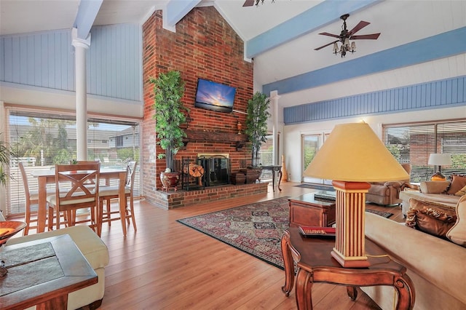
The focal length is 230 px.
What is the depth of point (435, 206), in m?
1.518
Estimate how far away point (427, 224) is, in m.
1.433
